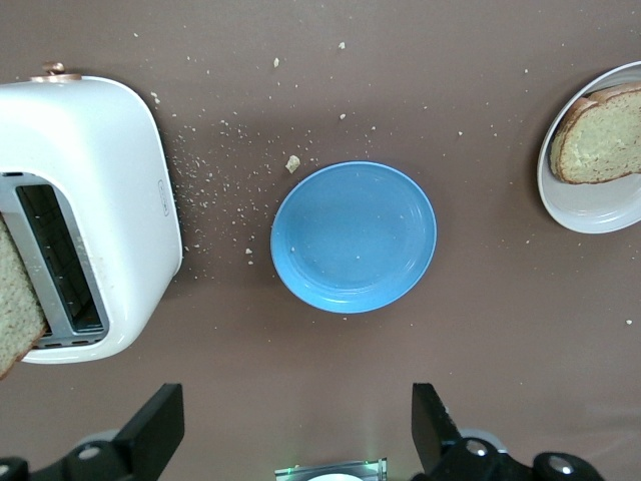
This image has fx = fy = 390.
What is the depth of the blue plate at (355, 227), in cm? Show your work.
Actual size ≈ 19.5 cm
Edge pixels: (271, 237), (436, 237)
Apparent size = 436 − 271 = 165 px
Distance = focal length × actual size ÷ apparent size = 390 × 19.5 ÷ 165 = 46.1 cm
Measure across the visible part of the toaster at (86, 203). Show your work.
Actual size ≈ 25.6 cm
Edge pixels: (66, 73), (110, 355)
Apparent size = √((110 − 66)² + (355 − 73)²) = 285 px
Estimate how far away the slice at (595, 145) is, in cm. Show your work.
Actual size ≈ 10.3 cm
Edge pixels: (595, 92), (595, 182)
Apparent size = 182 − 92 = 90 px
Distance = focal length × actual size ÷ apparent size = 390 × 10.3 ÷ 90 = 44.6 cm
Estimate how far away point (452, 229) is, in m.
0.492
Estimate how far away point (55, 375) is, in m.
0.536
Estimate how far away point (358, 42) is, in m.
0.390
